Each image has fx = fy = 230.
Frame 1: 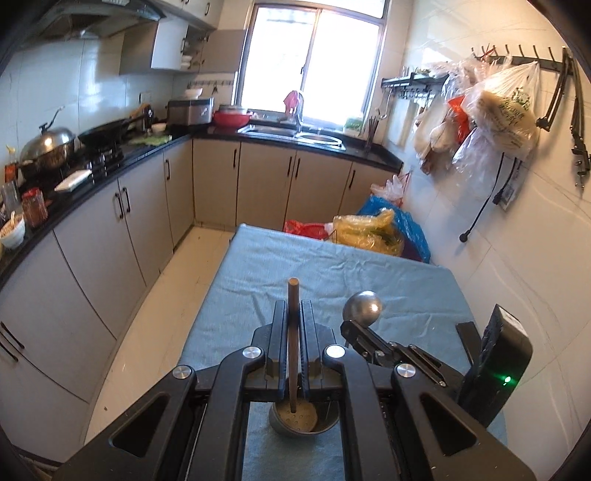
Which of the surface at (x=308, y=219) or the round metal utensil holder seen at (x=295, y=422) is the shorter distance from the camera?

The round metal utensil holder seen at (x=295, y=422).

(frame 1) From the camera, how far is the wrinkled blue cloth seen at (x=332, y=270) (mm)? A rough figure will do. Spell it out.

Five hundred fifty-seven millimetres.

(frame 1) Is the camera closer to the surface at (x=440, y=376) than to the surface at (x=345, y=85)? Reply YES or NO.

YES.

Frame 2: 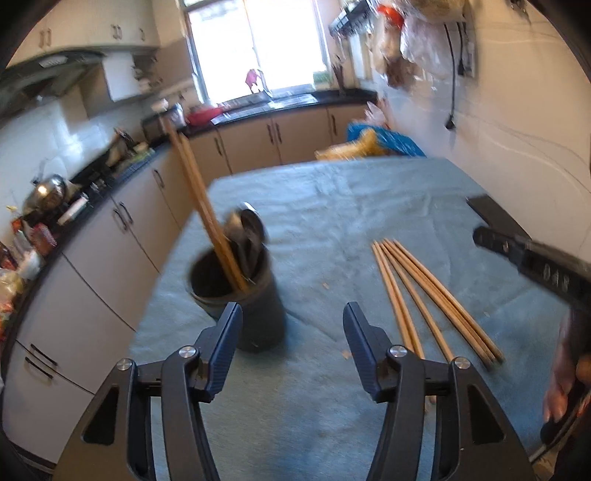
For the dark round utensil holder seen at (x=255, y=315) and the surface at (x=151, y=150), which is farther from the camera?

The surface at (x=151, y=150).

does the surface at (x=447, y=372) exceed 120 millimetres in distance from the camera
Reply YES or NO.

NO.

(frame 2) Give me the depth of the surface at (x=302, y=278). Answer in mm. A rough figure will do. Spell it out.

Three hundred five millimetres.

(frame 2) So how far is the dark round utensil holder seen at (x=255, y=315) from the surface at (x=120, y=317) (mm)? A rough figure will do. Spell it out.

One thousand four millimetres.

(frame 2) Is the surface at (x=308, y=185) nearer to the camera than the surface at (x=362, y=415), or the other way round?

The surface at (x=362, y=415).

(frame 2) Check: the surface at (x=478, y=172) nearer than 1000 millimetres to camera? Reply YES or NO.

YES.

